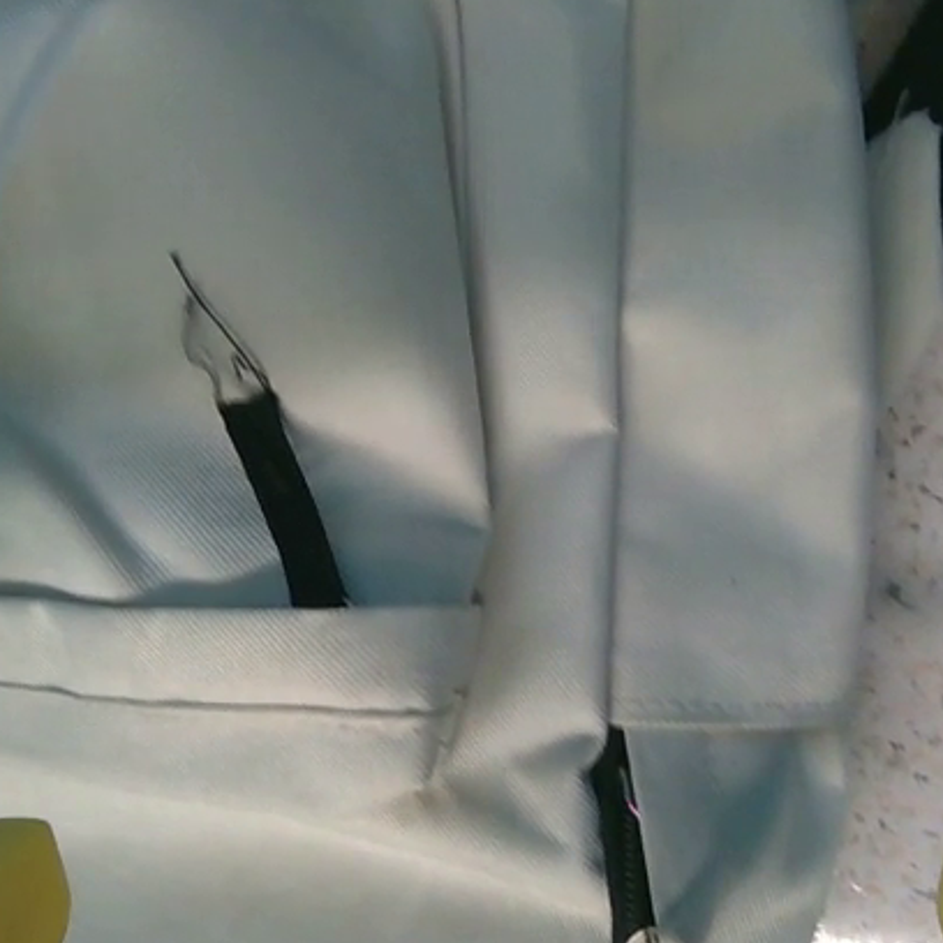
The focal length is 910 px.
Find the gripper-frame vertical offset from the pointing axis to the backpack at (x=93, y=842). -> 95mm down.
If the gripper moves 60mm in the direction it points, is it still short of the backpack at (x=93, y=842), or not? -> Yes.
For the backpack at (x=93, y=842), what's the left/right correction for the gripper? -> 98mm to the left.
